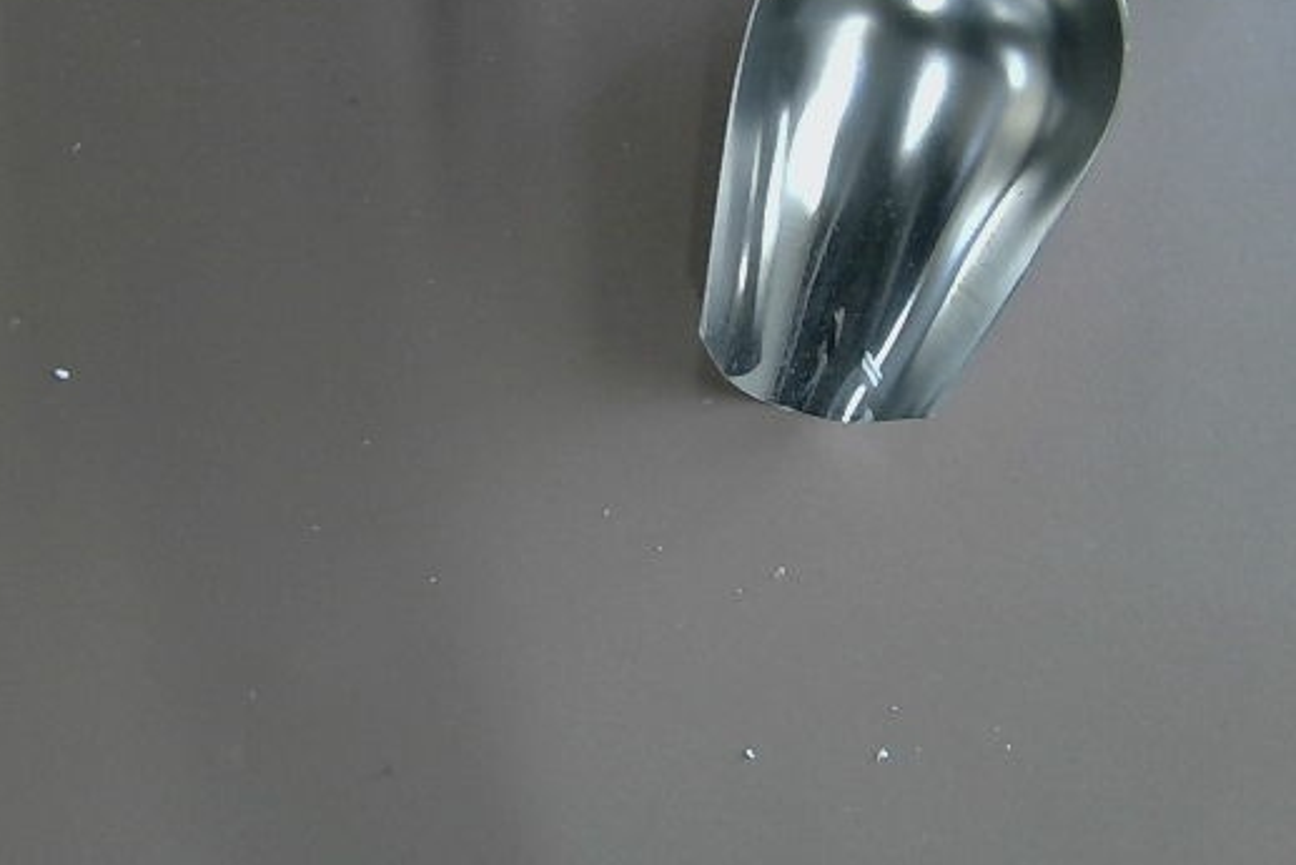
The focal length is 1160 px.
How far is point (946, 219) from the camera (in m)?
0.31
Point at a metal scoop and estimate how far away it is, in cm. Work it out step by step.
Position in the image: (906, 139)
Opposite edges: (745, 40), (1107, 130)
Apparent span = sqrt((1107 - 745)**2 + (130 - 40)**2) = 373 px
Physical span ~ 9.7 cm
Distance from the camera = focal length * physical span / apparent span = 1160 * 9.7 / 373 = 30.2 cm
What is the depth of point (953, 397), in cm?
34.0
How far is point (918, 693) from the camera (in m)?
0.34
